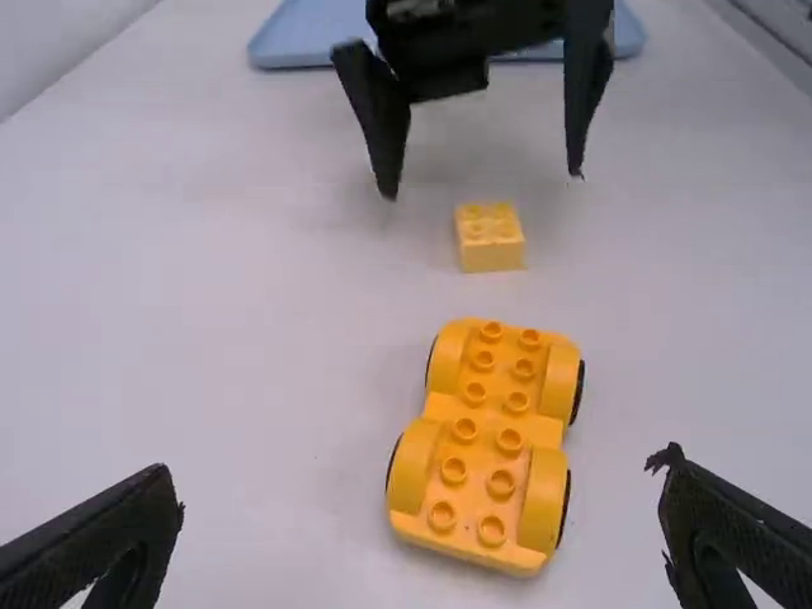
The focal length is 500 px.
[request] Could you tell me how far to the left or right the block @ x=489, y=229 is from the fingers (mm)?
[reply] right: 38
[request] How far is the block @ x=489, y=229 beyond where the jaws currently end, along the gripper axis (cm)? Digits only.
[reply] 18.7
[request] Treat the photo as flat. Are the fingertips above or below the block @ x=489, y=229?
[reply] below
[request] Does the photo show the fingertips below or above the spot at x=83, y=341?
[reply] below
